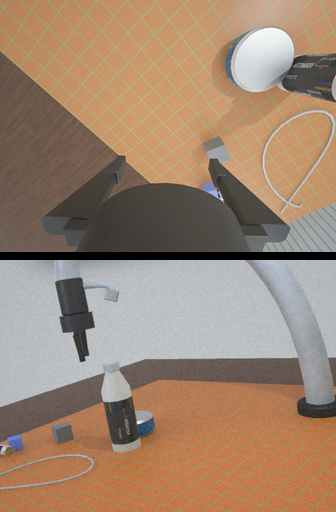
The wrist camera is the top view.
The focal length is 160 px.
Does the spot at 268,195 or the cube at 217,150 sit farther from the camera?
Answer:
The spot at 268,195
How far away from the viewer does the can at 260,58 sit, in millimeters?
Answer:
211 millimeters
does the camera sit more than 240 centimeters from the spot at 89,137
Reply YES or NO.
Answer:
NO
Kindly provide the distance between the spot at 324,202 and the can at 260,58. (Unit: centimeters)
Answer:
37.3 centimeters
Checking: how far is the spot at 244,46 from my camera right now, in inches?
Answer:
8.1 inches
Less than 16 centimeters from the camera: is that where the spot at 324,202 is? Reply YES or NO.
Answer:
NO
